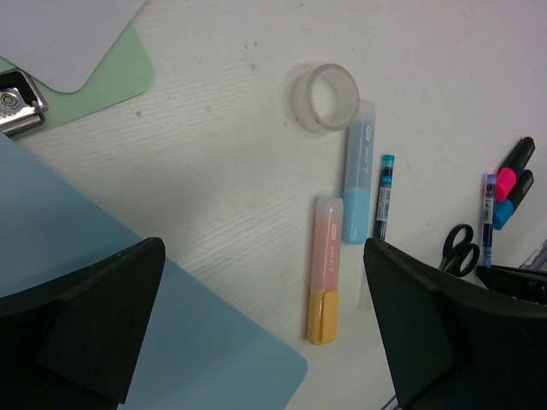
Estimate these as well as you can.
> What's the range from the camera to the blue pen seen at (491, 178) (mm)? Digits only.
393
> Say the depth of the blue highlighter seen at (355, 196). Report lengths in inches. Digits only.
10.6
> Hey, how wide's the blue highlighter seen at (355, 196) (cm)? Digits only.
2.1
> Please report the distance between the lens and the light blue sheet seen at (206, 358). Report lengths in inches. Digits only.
8.5
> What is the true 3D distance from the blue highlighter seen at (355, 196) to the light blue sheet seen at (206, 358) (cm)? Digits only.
16.2
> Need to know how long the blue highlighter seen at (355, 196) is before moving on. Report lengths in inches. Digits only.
4.6
